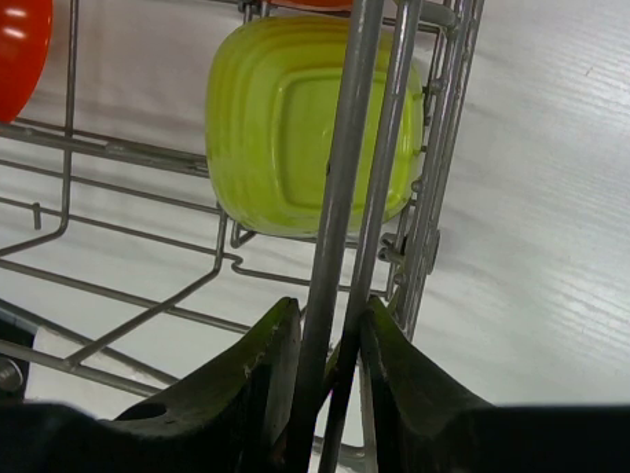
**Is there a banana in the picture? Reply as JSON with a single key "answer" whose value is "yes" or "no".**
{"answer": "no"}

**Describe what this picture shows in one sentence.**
A grey metal wire rack holds a lime green squarish bowl, with orange-red dishware partly in view, above a pale surface and with dark gripper fingers at the bottom.

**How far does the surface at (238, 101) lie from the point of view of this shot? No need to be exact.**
21 centimetres

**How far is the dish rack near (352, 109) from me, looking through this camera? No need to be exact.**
10 centimetres

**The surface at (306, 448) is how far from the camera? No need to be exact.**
11 centimetres

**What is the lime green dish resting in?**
It is resting in a metal wire rack.

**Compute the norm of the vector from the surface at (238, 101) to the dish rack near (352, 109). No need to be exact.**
12 centimetres

